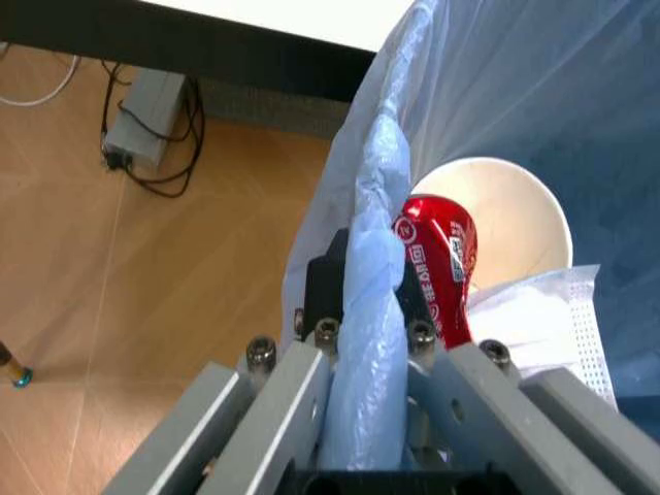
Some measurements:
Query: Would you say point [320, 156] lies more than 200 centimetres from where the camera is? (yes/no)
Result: no
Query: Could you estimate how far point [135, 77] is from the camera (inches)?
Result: Estimated at 40.1 inches.
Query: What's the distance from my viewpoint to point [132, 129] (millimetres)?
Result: 923 millimetres.
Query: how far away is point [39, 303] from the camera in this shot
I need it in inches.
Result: Estimated at 30.3 inches.
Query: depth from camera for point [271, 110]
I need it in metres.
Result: Looks like 1.049 metres.
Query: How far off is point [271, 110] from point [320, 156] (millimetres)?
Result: The distance is about 187 millimetres.
